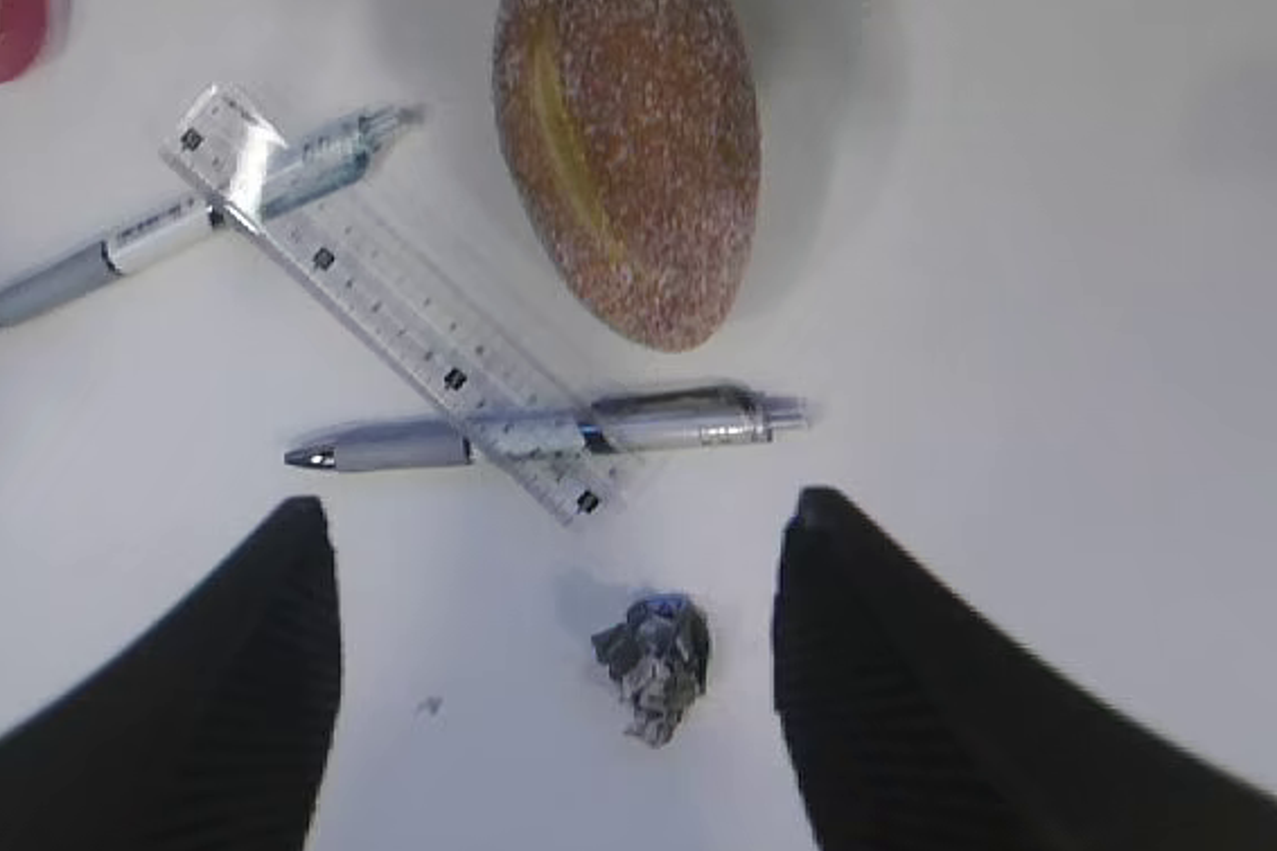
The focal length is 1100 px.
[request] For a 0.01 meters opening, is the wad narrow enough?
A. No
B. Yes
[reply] A
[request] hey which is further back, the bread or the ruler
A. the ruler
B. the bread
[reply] A
